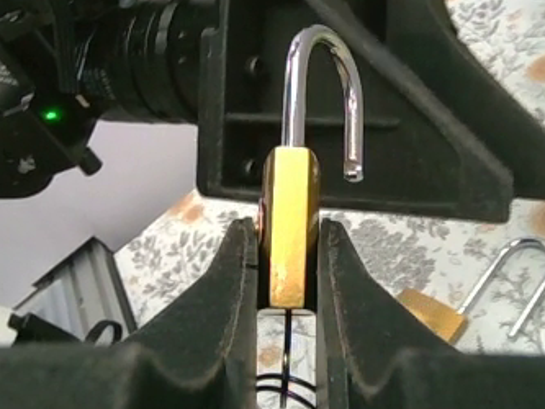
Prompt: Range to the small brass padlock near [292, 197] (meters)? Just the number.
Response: 0.120

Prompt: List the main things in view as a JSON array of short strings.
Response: ["padlock held in the gripper", "second padlock", "black gripper fingers", "black mechanical equipment with a green light", "patterned surface", "black cable"]

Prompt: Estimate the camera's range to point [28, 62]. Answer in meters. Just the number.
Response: 0.267

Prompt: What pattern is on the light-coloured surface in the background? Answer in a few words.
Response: A grey and orange floral print

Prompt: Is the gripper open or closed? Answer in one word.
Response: Closed

